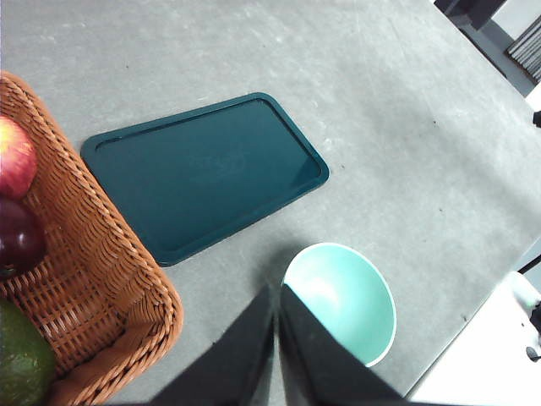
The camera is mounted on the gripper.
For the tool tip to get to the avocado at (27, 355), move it 16.6 centimeters to the left, 11.3 centimeters down and 9.8 centimeters forward.
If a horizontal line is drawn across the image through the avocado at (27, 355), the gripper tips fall above it.
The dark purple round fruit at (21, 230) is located 24.8 centimeters from the end effector's fingertips.
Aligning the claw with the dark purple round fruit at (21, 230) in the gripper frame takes 18.9 centimeters to the left and 4.7 centimeters down.
